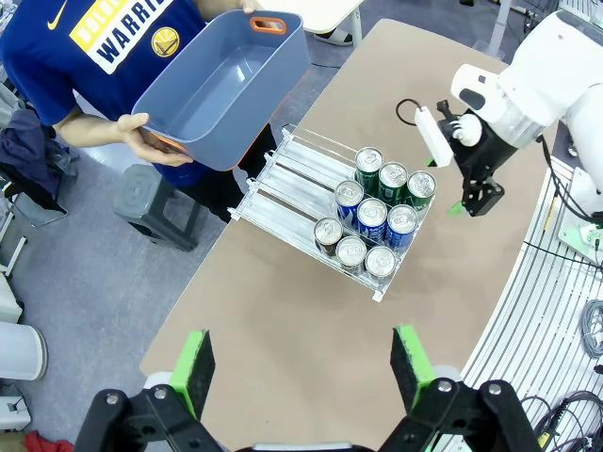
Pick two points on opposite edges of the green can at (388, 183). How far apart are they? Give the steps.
Physical span ≈ 4.6 cm
Edges: (379, 183), (405, 185)
Apparent span = √((405 - 379)² + (185 - 183)²) = 26 px
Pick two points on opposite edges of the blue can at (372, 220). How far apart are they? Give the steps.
Physical span ≈ 4.6 cm
Edges: (358, 220), (385, 220)
Apparent span = 385 - 358 = 27 px
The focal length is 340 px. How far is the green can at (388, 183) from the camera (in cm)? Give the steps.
Depth = focal length · physical span / apparent span = 340 · 4.6 / 26 = 60.2 cm
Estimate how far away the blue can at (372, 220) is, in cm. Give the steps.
Depth = focal length · physical span / apparent span = 340 · 4.6 / 27 = 57.9 cm
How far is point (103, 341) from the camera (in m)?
1.673
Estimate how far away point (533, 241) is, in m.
0.737
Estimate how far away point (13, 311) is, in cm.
170.2
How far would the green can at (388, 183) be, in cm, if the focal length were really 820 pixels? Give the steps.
Depth = focal length · physical span / apparent span = 820 · 4.6 / 26 = 145.1 cm
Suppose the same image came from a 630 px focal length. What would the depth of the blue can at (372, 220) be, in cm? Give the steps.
Depth = focal length · physical span / apparent span = 630 · 4.6 / 27 = 107.3 cm
